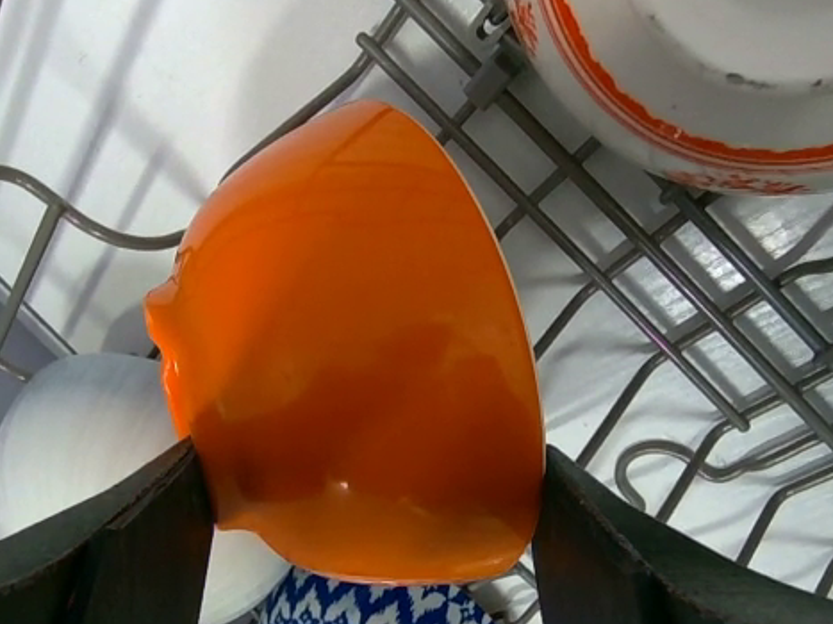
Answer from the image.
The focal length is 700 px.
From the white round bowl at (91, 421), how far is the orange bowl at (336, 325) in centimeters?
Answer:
I'd say 13.6 cm.
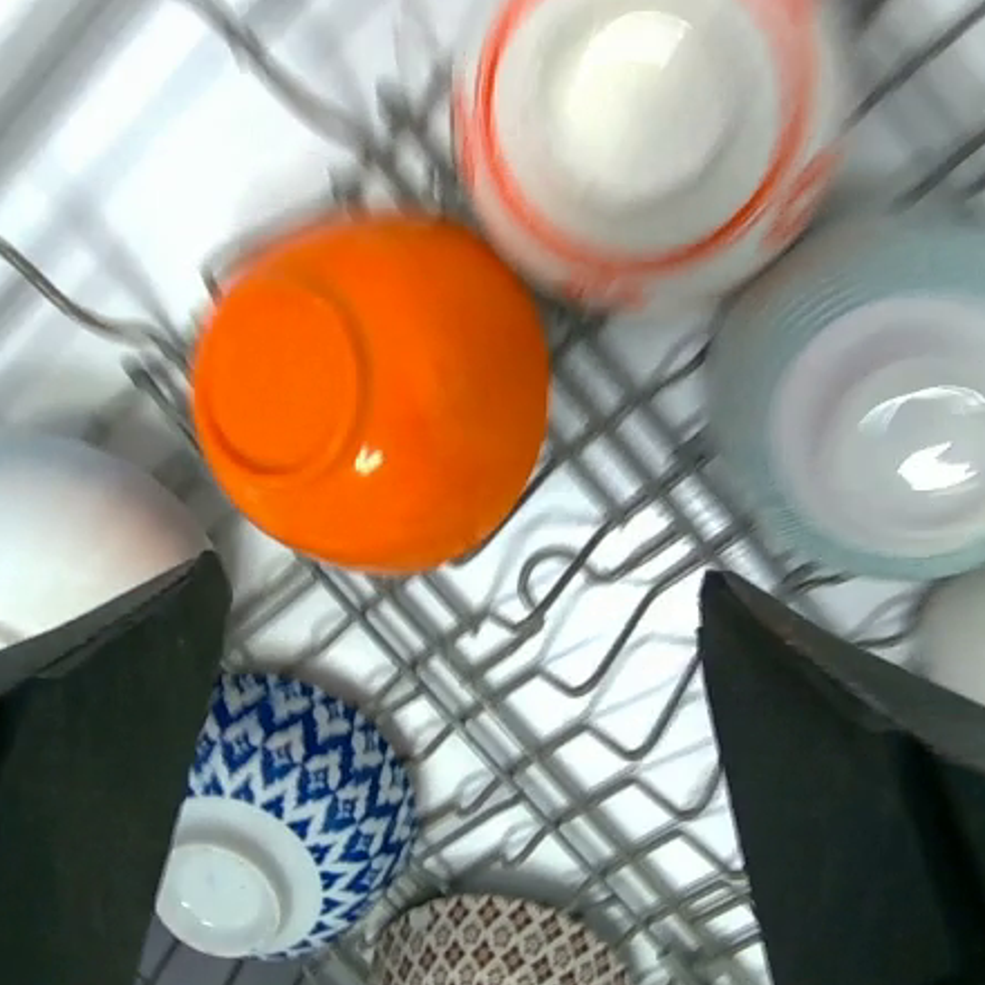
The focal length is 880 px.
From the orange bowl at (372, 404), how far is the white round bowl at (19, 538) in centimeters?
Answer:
I'd say 12.8 cm.
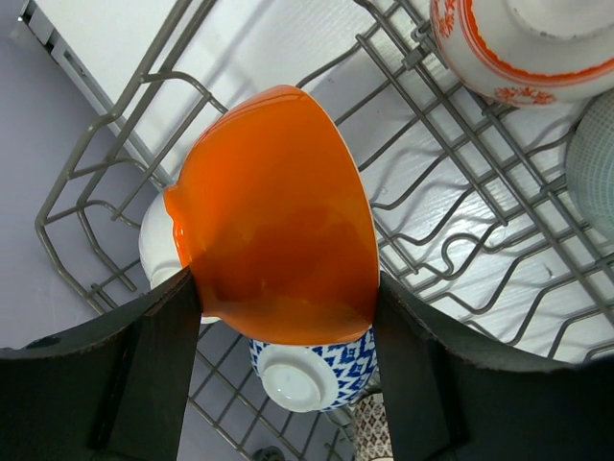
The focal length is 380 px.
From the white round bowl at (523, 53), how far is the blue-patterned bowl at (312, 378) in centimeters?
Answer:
I'd say 23.7 cm.
